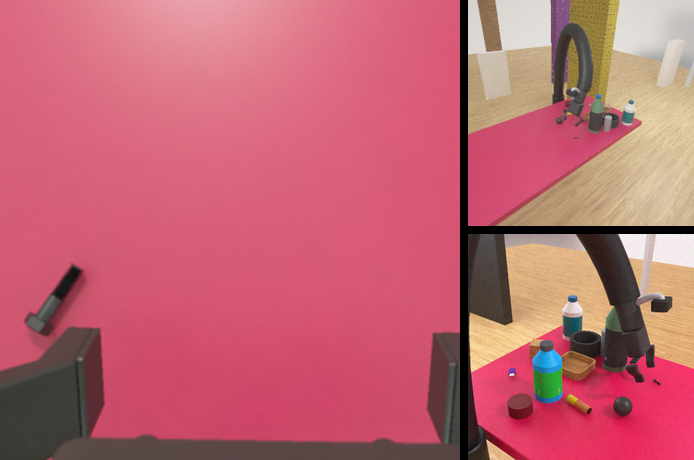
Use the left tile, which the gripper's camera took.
1. Estimate the camera's range to the bolt near x=52, y=303.
a: 21 centimetres
b: 14 centimetres
a
2. The surface at x=346, y=292 is less than 30 centimetres from camera, true?
a: No
b: Yes
b
3. Distance of the surface at x=175, y=69 from the lens?
a: 45 centimetres
b: 23 centimetres
b
4. Distance of the surface at x=186, y=44 from the lens?
a: 13 centimetres
b: 8 centimetres
c: 23 centimetres
d: 5 centimetres
c
5. what's the real distance the surface at x=346, y=292 to the bolt near x=52, y=303
a: 79 centimetres
b: 38 centimetres
c: 9 centimetres
d: 18 centimetres
c
6. what depth is the surface at x=59, y=2 at
a: 42 centimetres
b: 76 centimetres
c: 23 centimetres
d: 13 centimetres
c
